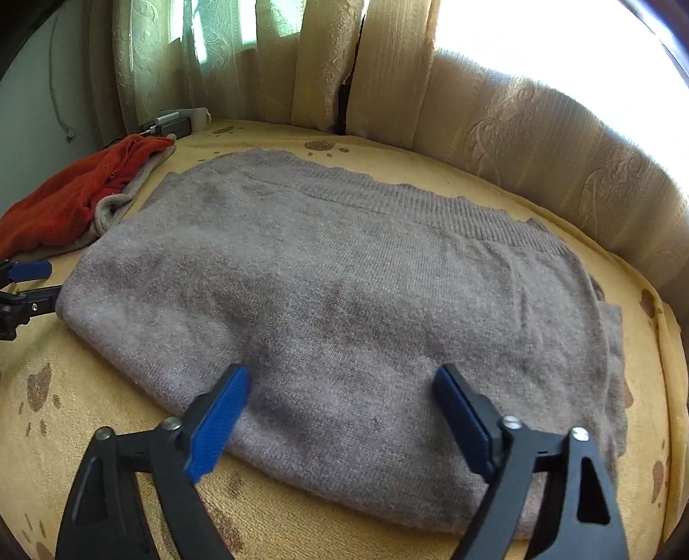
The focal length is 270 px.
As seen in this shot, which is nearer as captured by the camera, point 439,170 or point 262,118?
point 439,170

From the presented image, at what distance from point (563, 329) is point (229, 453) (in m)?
0.196

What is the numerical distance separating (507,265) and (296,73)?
0.373 meters

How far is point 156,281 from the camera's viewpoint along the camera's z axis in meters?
0.131

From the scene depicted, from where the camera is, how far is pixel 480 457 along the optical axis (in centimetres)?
6.0

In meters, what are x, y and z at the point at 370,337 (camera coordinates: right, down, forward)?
(0.012, 0.026, 0.119)

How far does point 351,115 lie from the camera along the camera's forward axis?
33.1 cm

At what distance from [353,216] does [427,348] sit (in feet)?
0.370

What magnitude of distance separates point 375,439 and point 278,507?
0.051 meters

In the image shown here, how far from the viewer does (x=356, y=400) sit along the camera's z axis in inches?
3.95

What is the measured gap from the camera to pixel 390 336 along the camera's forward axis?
0.121 m

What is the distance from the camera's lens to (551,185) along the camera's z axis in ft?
0.828

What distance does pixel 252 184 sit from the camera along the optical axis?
0.213 meters

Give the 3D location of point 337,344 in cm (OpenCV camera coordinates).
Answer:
(-0.3, 2.8, 11.6)

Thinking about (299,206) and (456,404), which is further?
(299,206)

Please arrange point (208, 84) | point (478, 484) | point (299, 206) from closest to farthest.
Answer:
1. point (478, 484)
2. point (299, 206)
3. point (208, 84)

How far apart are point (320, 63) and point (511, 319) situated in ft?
1.166

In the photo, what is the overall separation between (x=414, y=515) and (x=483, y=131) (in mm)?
355

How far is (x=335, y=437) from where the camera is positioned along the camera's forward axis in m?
0.089

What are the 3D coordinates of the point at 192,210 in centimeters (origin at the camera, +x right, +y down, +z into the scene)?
(-12.2, -5.8, 18.8)

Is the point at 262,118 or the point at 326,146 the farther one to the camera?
the point at 262,118

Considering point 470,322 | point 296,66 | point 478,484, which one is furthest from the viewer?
point 296,66

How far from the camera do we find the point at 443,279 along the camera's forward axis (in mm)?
148
